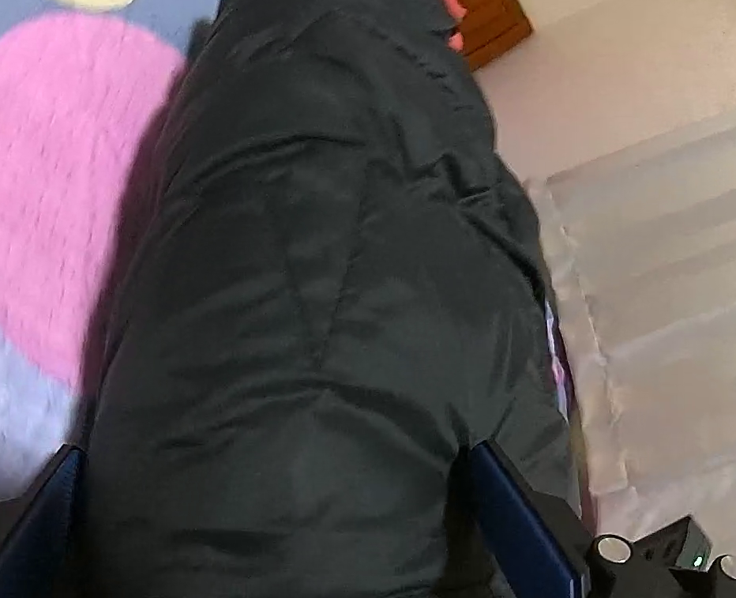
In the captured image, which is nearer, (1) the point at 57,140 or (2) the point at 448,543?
(2) the point at 448,543

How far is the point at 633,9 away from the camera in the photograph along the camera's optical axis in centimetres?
141.4

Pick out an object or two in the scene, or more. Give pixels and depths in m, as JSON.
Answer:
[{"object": "black jacket", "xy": [320, 281], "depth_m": 0.103}]

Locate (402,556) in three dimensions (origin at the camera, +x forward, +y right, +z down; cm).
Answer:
(8.9, 0.9, 5.2)

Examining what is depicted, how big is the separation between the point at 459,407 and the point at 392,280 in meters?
0.034

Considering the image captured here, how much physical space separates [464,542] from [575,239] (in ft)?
3.505

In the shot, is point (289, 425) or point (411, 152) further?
point (411, 152)

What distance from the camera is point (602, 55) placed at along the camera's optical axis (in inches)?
54.04

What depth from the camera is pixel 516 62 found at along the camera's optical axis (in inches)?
64.05

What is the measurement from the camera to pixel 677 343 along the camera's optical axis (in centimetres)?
79.8

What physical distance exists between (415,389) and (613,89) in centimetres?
153.7

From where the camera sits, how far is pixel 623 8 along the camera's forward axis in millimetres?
1449

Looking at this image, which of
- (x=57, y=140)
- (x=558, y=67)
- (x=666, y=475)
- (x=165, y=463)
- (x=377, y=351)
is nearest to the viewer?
(x=165, y=463)

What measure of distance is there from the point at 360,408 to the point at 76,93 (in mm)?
139

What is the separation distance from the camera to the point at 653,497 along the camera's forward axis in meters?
0.647

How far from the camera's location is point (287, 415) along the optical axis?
3.39 inches

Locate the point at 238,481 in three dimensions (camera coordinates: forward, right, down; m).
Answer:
(0.078, -0.022, 0.032)

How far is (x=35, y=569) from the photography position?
0.209ft
